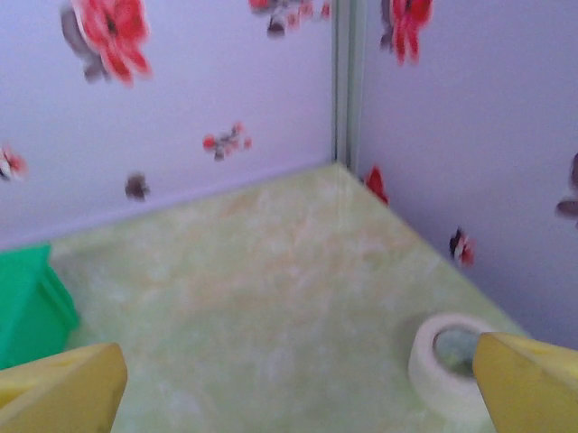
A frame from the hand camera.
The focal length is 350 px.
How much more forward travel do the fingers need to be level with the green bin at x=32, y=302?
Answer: About 15.0 cm.
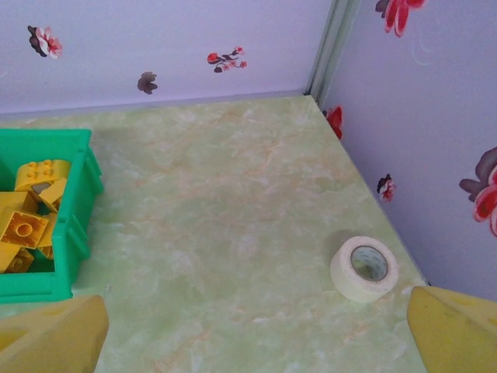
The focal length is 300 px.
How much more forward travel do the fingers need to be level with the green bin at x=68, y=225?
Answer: About 16.9 cm.
